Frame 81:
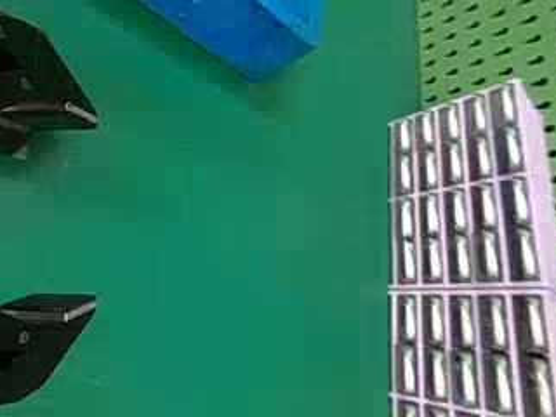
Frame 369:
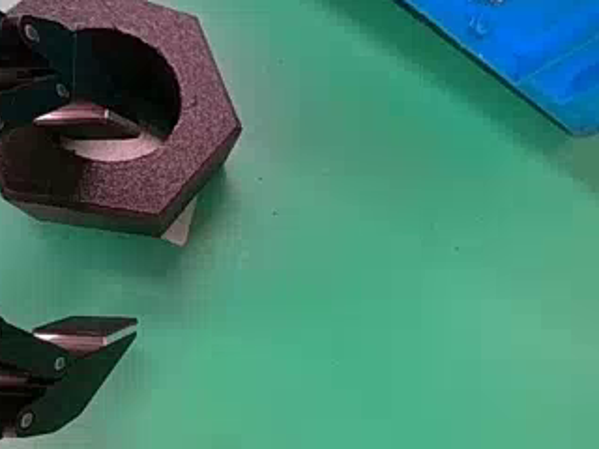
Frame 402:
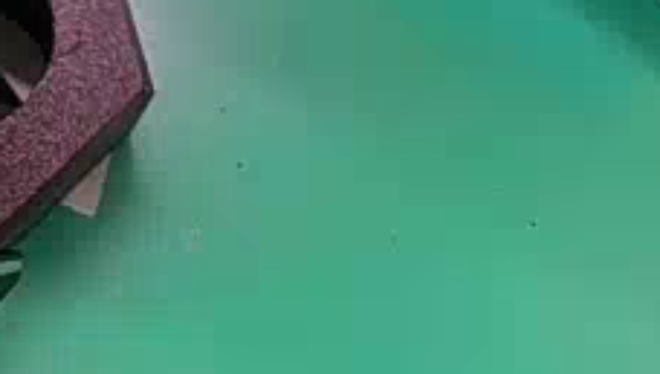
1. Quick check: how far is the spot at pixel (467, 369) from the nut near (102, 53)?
6.6 inches.
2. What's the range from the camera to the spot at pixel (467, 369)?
9.1 inches.
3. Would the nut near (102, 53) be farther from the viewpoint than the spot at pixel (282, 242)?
No.
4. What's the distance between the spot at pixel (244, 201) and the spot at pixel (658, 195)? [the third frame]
7.3 inches.
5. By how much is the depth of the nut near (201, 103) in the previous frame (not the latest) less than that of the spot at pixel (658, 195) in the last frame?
5.4 inches.
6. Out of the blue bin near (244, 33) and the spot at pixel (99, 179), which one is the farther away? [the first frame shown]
The blue bin near (244, 33).
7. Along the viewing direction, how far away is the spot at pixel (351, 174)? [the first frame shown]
25.0 inches.
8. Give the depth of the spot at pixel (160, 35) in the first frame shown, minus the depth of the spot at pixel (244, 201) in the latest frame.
7.8 inches.
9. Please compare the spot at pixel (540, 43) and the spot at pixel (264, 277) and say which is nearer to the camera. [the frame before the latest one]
The spot at pixel (264, 277).
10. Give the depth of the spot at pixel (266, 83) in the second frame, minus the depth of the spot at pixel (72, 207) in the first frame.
-3.1 inches.
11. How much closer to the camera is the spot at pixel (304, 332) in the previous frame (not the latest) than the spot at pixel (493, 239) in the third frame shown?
1.3 inches.
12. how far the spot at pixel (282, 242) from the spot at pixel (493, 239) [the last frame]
3.4 inches.
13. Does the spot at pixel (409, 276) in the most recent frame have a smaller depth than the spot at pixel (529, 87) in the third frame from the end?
Yes.
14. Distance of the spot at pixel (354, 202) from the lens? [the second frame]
9.2 inches.
